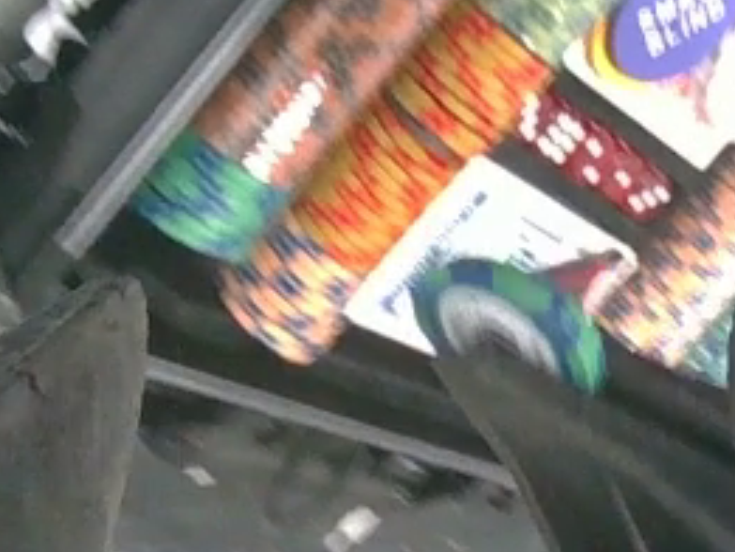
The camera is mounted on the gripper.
Query: Depth of pixel (142,463) from the viewer?
(A) 42.2 centimeters (B) 82.7 centimeters
Result: A
Query: what depth is pixel (325,322) at
(A) 34.4 centimeters (B) 63.5 centimeters
Result: A
Query: What's the camera depth reading for pixel (344,9)?
(A) 28.3 centimeters (B) 57.8 centimeters
Result: A
Query: Estimate depth: pixel (91,404).
(A) 55.7 centimeters (B) 13.5 centimeters (C) 27.4 centimeters
Result: B
